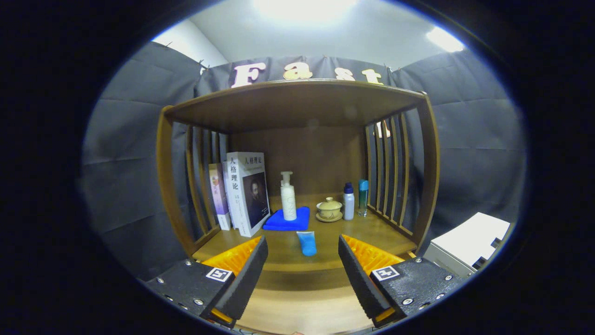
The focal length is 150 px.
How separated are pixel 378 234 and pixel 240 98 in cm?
48.3

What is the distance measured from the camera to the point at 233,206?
14.58 inches

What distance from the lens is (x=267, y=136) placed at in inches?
21.30

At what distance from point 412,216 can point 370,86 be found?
1.256 metres

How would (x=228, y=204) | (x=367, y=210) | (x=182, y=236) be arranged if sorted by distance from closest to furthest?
1. (x=182, y=236)
2. (x=228, y=204)
3. (x=367, y=210)

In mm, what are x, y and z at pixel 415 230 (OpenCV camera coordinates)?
(262, 149, 252)

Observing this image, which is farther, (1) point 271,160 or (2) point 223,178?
(1) point 271,160

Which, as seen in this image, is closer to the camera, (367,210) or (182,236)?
(182,236)

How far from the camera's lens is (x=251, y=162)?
1.359 ft

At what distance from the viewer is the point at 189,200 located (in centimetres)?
73.6

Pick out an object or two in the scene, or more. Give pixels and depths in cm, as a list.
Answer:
- white pump bottle (287, 197): 46.1 cm
- countertop (372, 233): 35.6 cm
- wooden cabinet (297, 106): 31.0 cm
- folded blue cloth (287, 225): 42.8 cm
- dark blue cap (348, 187): 45.5 cm
- small blue tube (307, 243): 31.8 cm

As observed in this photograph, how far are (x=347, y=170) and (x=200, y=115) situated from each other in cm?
52.3

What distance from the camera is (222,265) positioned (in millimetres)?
81

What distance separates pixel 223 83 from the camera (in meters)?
0.877

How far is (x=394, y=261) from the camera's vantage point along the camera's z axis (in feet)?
0.246

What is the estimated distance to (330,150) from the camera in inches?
21.90

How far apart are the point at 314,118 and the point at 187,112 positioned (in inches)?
13.41

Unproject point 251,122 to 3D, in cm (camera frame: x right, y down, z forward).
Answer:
(-14.5, -17.1, 40.5)
